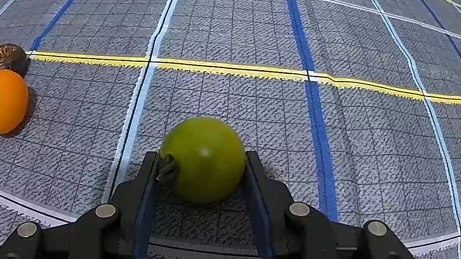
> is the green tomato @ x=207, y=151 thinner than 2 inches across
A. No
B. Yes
B
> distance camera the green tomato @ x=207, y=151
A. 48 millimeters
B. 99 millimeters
B
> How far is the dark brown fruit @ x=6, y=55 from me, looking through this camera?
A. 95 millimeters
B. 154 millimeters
B
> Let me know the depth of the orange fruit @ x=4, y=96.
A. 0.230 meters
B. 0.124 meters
B
